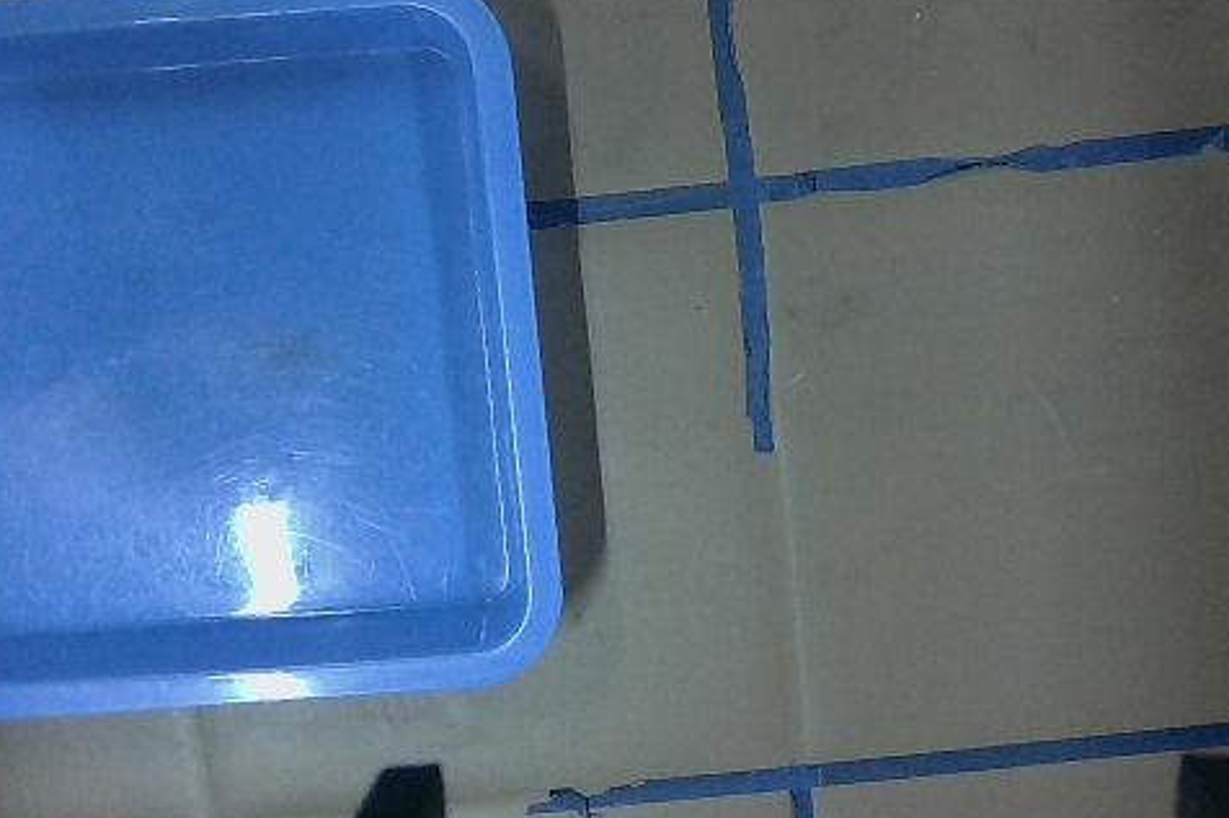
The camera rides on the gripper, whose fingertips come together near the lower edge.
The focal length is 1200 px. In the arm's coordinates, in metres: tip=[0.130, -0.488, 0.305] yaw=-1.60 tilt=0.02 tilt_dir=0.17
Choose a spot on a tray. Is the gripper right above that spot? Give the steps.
Tray: at (194, 341)
Where the gripper would land: (751, 427)
Error right in the picture ≈ -0.215 m
Error up in the picture ≈ 0.039 m
Picture right, in the arm's axes = (cos(yaw), sin(yaw)) = (cos(-1.60), sin(-1.60)) = (-0.029, -1.000)
Picture up, in the arm's axes = (-sin(yaw), cos(yaw)) = (1.000, -0.029)
Move = error right · picture right + error up · picture up = -0.215 · (-0.029, -1.000) + 0.039 · (1.000, -0.029) = (0.045, 0.214) m
Goal = tip + move = (0.130, -0.488) + (0.045, 0.214) = (0.175, -0.274) m
Length of the move = √(0.045² + 0.214²) = 0.219 m
Lined up (within 0.02 m)? 0.219 ≥ 0.02, so no
